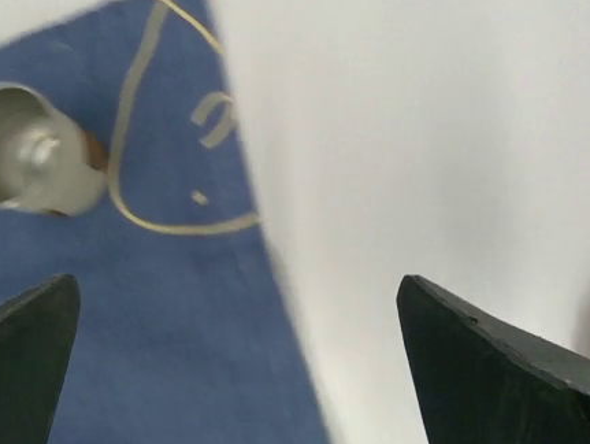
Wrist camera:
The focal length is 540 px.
**Question:** What's the depth to the surface at <373, 76>? Give it in inches.
**Answer:** 14.7 inches.

**Question:** Checking: how far is the cup at <17, 152> from my camera right now? Give it in inches.
**Answer:** 13.8 inches.

**Question:** How far away does the surface at <494, 177> sit from the point where this was shot? Give it in inches.
**Answer:** 14.1 inches.

